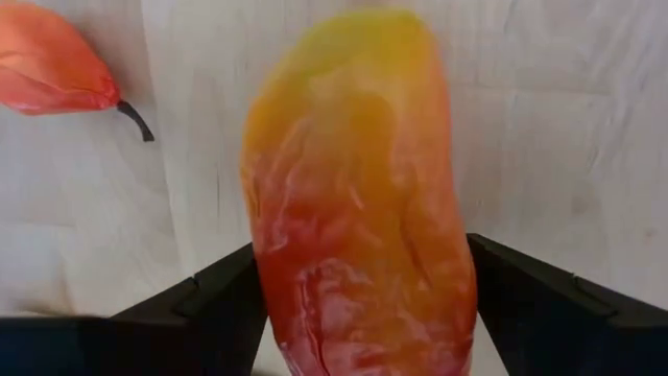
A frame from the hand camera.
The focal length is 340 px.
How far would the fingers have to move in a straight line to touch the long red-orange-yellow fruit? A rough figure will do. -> I estimate 4 cm.
